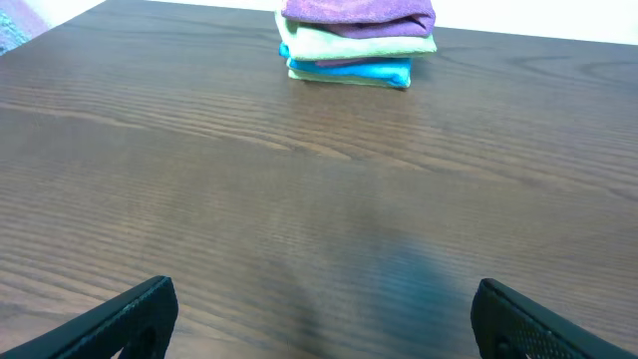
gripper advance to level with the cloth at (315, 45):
30 cm
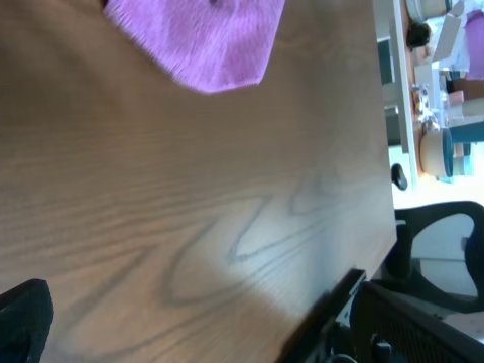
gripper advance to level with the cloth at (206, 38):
28 cm
